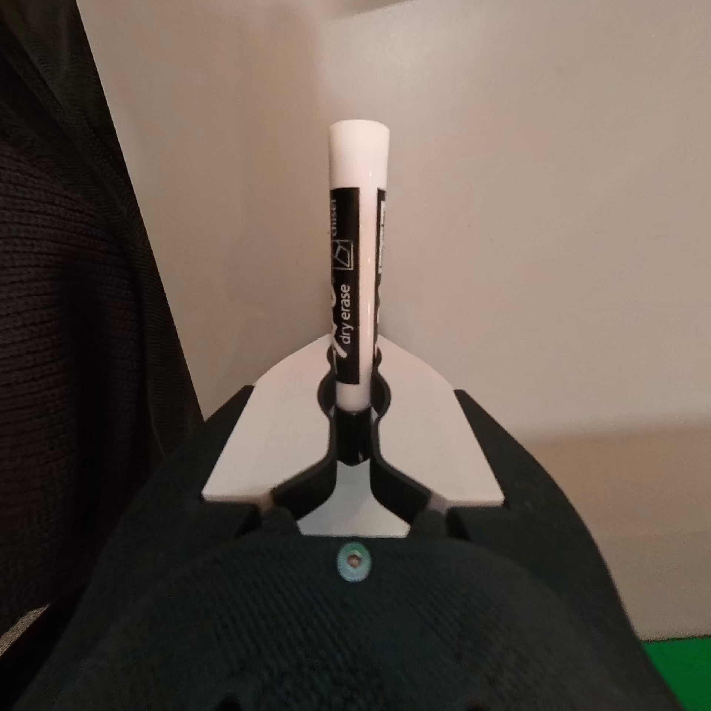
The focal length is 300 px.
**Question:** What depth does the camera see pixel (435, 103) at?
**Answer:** Around 135 mm.

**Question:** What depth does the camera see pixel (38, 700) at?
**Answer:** Around 39 mm.

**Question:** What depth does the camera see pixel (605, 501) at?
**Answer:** Around 169 mm.

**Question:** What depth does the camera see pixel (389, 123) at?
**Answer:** Around 137 mm.

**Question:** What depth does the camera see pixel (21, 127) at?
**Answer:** Around 155 mm.

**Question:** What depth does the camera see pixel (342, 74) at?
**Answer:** Around 133 mm.

